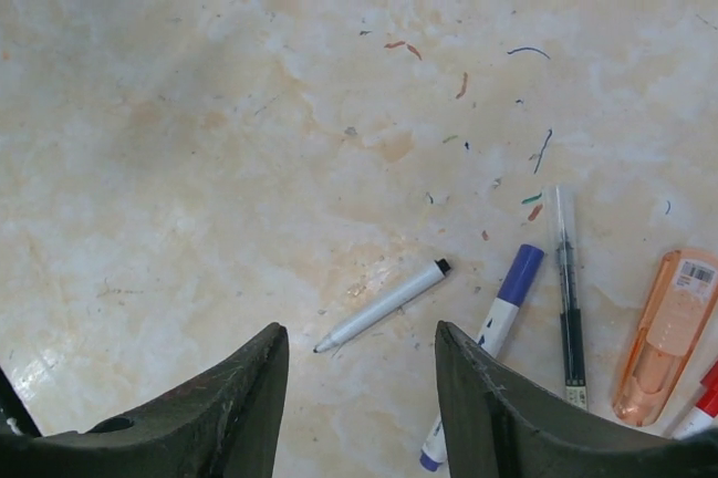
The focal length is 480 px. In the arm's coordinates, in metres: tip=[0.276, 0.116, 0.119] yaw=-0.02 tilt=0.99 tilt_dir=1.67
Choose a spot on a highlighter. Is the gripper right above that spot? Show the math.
Highlighter: pixel (693, 271)
Going straight down, the gripper lands at: (401, 330)
Error right in the picture ~ 0.135 m
Error up in the picture ~ 0.027 m
Picture right, in the arm's axes = (cos(yaw), sin(yaw)) = (cos(-0.02), sin(-0.02)) = (1.000, -0.020)
Picture up, in the arm's axes = (-sin(yaw), cos(yaw)) = (0.020, 1.000)
Move = error right * picture right + error up * picture up = 0.135 * (1.000, -0.020) + 0.027 * (0.020, 1.000) = (0.136, 0.024) m
Target = tip + move = (0.276, 0.116) + (0.136, 0.024) = (0.412, 0.140) m
Length of the move = sqrt(0.136**2 + 0.024**2) = 0.138 m
Lined up (within 0.02 m)? 0.138 >= 0.02, so no
